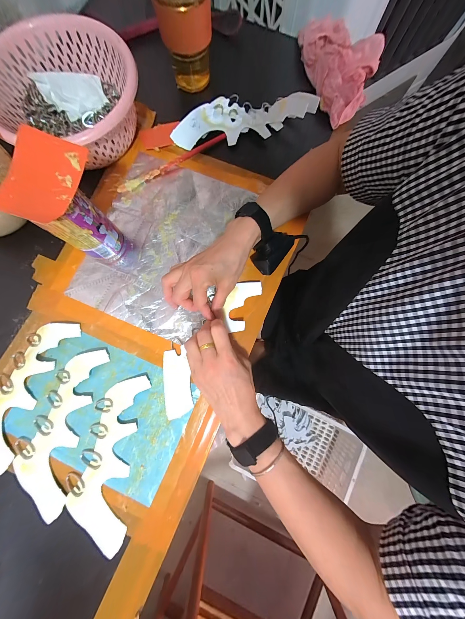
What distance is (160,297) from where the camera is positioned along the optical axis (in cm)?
33.3

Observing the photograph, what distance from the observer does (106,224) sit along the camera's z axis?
0.300 m

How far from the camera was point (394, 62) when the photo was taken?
596mm

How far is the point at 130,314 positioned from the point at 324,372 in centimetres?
31.3

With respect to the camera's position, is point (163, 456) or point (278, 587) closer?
point (163, 456)

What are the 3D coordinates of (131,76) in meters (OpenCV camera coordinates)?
(-0.150, -0.347, 0.310)

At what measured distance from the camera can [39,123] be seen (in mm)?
354

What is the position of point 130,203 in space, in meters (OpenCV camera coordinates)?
(-0.178, -0.185, 0.362)

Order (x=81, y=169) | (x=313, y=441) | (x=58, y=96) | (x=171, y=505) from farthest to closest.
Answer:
(x=313, y=441) > (x=58, y=96) > (x=171, y=505) > (x=81, y=169)

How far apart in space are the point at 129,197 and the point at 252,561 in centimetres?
162.5

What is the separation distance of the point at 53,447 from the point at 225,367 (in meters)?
0.273

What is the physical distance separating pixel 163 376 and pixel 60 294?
21.5cm

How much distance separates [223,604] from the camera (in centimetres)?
51.4

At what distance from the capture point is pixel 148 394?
30.1cm

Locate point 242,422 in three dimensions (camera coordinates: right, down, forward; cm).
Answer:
(1.2, 13.9, 24.8)

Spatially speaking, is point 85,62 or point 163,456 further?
point 85,62

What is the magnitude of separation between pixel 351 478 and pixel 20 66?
1310 mm

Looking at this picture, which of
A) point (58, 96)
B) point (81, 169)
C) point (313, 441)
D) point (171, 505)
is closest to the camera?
point (81, 169)

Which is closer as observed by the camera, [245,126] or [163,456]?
[163,456]

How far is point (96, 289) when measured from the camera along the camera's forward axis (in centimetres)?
33.3

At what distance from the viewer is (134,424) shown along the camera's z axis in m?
0.294

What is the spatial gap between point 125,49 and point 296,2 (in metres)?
0.428

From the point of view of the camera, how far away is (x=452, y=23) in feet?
1.962
